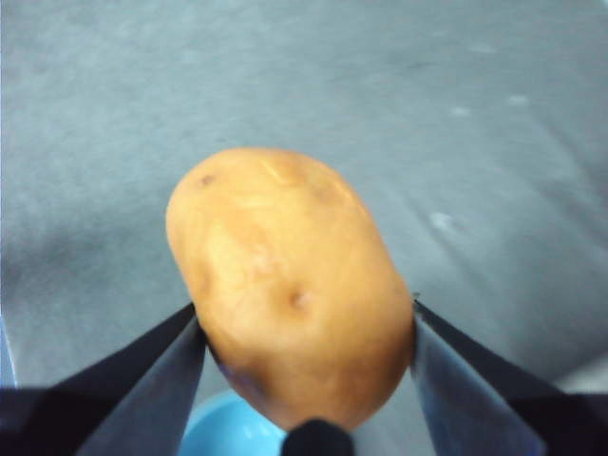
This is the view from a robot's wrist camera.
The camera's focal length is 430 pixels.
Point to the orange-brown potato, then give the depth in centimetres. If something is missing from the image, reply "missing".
(290, 286), 9.5 centimetres

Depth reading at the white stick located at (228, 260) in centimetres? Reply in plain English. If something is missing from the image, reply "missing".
missing

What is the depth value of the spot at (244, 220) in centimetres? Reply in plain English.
The depth at the spot at (244, 220) is 10.1 centimetres.

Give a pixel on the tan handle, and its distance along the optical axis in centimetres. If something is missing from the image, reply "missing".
missing

